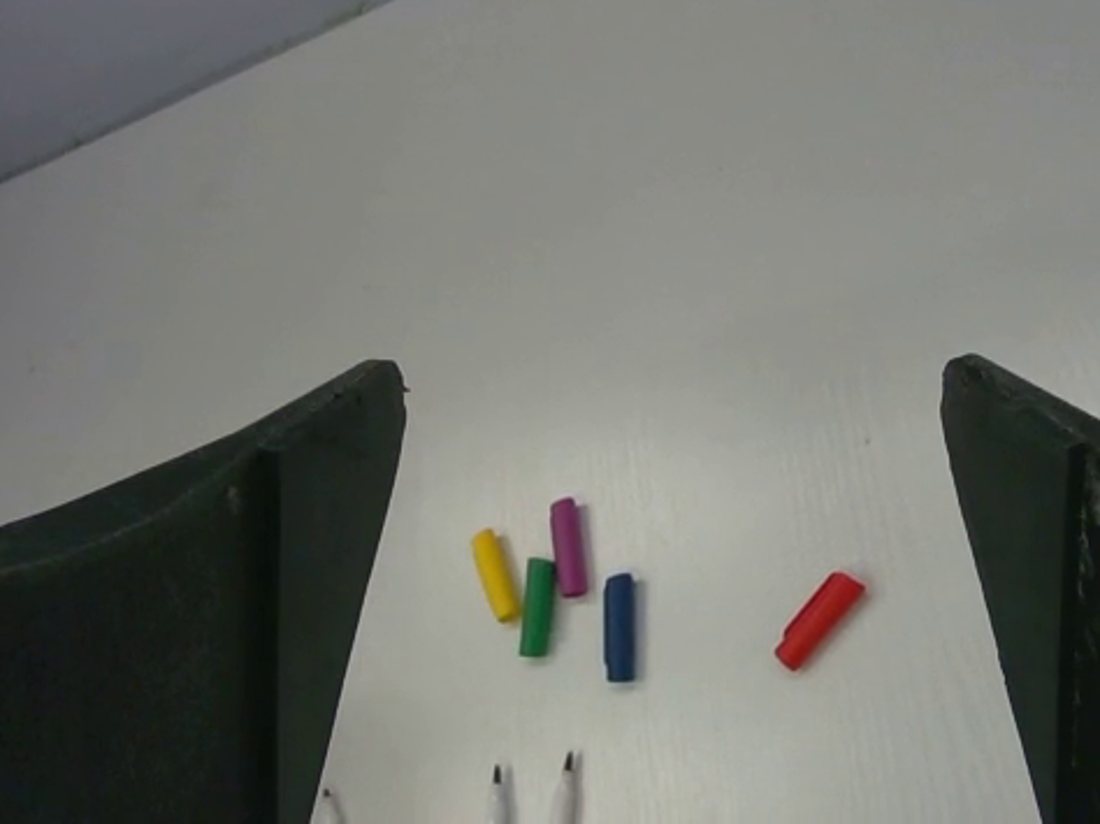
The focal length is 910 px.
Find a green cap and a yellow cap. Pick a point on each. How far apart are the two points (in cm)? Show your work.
Green cap: at (539, 569), depth: about 39.8 cm
Yellow cap: at (493, 569), depth: about 40.9 cm
Difference in the image plane: about 2.3 cm
Depth difference = 40.9 - 39.8 = 1.1 cm
Distance = sqrt(difference in the image plane^2 + depth difference^2) = sqrt(2.3^2 + 1.1^2) = 2.5 cm
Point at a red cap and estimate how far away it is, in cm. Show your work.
Pixel: (838, 590)
Edge pixels: (783, 660), (851, 578)
Span in pixels = sqrt((851 - 783)^2 + (660 - 578)^2) = 107 px
Actual span: about 4.0 cm
Depth = focal length * actual span / span in pixels = 910 * 4.0 / 107 = 34.0 cm
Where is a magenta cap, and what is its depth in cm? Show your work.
Pixel: (565, 523)
Edge pixels: (563, 500), (575, 597)
Span in pixels = sqrt((575 - 563)^2 + (597 - 500)^2) = 98 px
Actual span: about 4.2 cm
Depth = focal length * actual span / span in pixels = 910 * 4.2 / 98 = 39.0 cm
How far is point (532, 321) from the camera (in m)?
0.47
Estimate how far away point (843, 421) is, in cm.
37.9
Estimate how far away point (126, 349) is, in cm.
61.2
